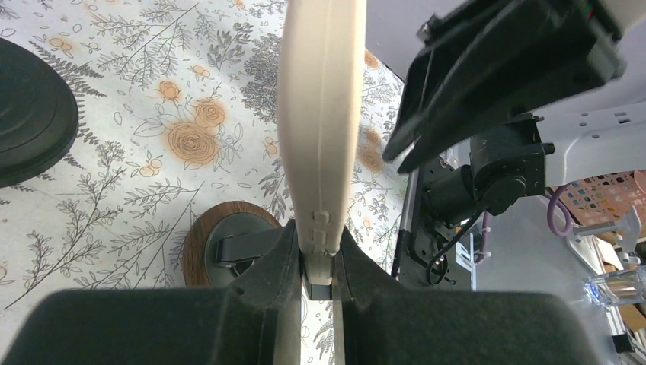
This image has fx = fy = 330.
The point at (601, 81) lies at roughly 164 mm from the camera.
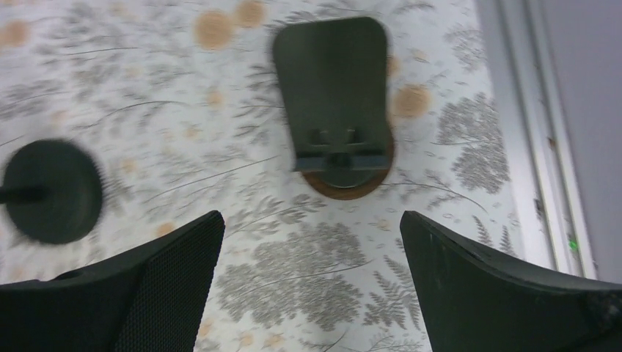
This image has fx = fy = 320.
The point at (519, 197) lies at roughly 282 mm from the camera.
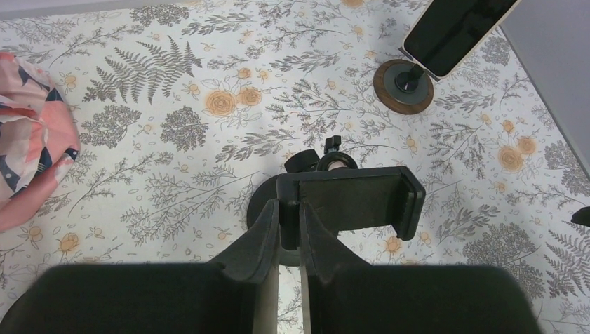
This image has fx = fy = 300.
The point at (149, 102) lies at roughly 393 mm from the camera.
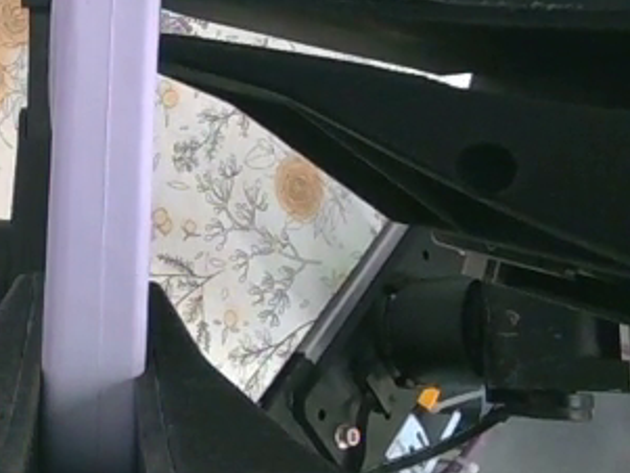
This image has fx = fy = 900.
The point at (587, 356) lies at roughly 471 mm from the camera.
